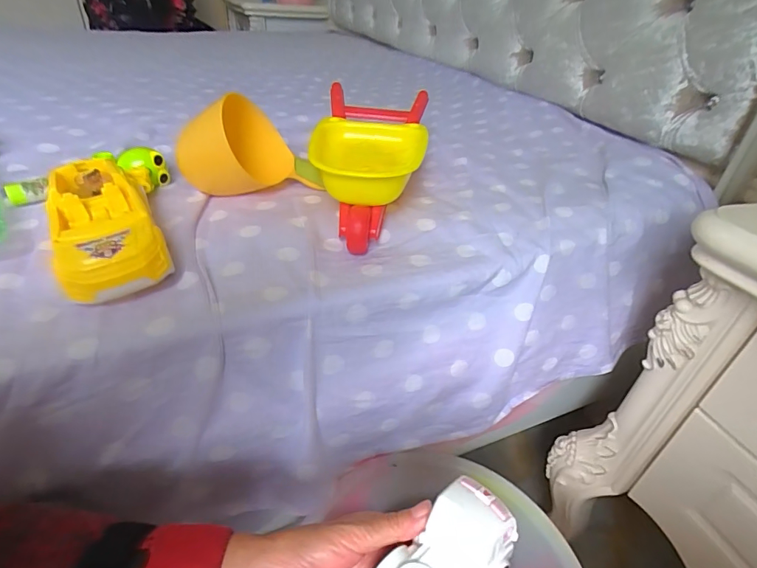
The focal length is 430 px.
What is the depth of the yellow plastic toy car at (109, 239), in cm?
41.9
